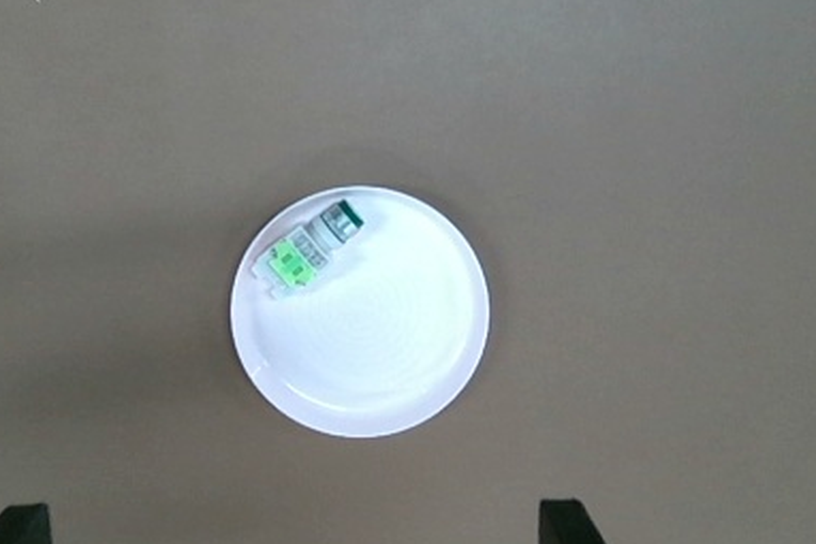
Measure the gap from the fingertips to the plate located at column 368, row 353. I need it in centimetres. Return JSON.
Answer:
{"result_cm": 44.8}
